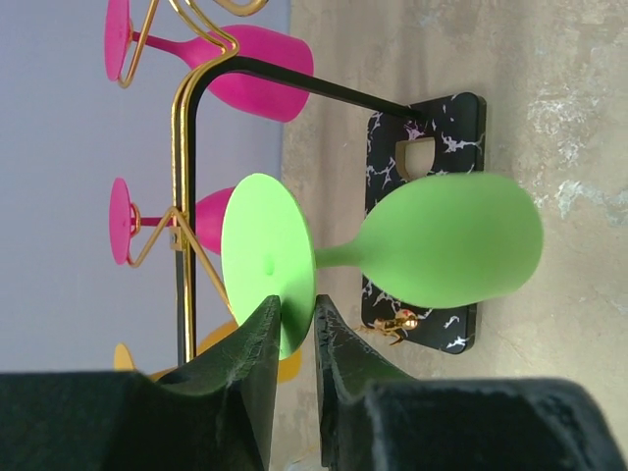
Out of the spot at x=344, y=345 and the spot at x=473, y=131, which one is the farther away?

I'd go with the spot at x=473, y=131.

Out of the spot at x=187, y=274 and the spot at x=25, y=340, which one is the farther away?

I'd go with the spot at x=25, y=340.

Out of the spot at x=353, y=182 and the spot at x=294, y=111, which one is the farther away?

I'd go with the spot at x=353, y=182.

Using depth, how far is the spot at x=25, y=340 from the spot at x=158, y=96?

Somewhere around 13.9 inches.

The spot at x=353, y=182 is how far from the spot at x=187, y=274?

Looks like 12.2 inches.

Depth reading at the spot at x=158, y=96?

Depth: 20.7 inches.

